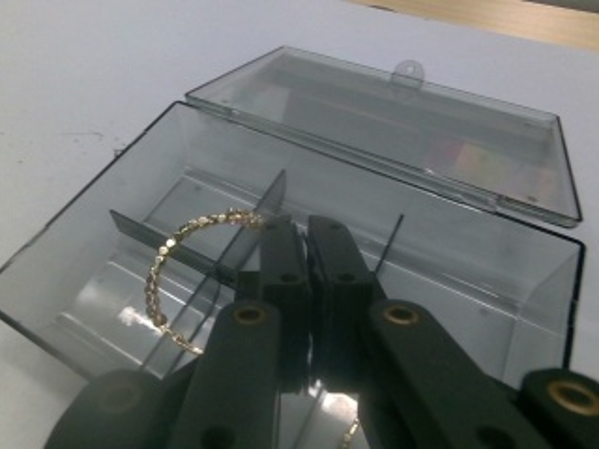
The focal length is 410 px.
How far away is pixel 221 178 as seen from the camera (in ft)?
0.73

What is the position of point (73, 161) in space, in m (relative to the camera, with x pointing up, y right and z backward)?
(0.038, -0.135, -0.232)

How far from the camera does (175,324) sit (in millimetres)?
171

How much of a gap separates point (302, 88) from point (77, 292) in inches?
7.27

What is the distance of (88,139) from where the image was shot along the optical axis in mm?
243

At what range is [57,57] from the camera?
295 mm

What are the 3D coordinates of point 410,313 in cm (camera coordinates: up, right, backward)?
(-1.5, 1.9, -7.2)

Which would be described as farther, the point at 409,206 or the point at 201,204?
the point at 201,204

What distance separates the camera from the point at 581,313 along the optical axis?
187 mm

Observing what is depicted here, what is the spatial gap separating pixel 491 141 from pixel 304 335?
211mm

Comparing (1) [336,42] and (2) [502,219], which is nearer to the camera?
(2) [502,219]

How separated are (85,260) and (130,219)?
0.03m

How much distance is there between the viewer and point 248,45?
30.2cm

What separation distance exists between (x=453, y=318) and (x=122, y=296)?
148mm

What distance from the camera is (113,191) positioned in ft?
0.58

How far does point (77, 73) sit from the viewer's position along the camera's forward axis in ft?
0.93

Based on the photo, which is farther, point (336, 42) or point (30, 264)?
point (336, 42)
